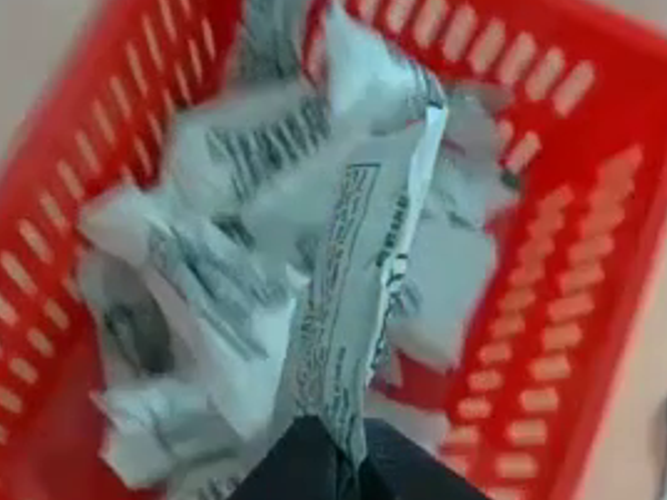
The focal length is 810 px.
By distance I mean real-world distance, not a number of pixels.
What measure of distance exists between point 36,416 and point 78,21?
0.10 meters

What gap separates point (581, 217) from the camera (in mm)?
183

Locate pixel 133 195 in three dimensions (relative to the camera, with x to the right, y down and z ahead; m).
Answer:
(-0.041, -0.011, 0.166)

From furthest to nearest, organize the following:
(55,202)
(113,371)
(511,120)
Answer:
1. (511,120)
2. (113,371)
3. (55,202)

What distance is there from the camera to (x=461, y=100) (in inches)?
7.36

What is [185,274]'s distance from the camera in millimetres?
162

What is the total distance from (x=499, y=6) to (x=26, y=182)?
10.2 cm

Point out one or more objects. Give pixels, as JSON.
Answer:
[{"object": "packet", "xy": [339, 399]}]

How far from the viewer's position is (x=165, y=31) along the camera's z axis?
171 millimetres

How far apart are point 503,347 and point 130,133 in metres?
0.09

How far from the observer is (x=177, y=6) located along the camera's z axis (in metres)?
0.17

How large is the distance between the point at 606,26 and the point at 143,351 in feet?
0.38

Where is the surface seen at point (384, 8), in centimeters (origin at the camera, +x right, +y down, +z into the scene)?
(1.1, -5.3, 18.6)

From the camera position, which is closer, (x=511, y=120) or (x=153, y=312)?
(x=153, y=312)

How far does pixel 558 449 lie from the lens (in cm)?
14.2

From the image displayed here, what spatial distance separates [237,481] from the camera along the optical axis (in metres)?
0.16

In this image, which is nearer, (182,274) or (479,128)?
(182,274)

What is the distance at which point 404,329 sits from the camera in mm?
165
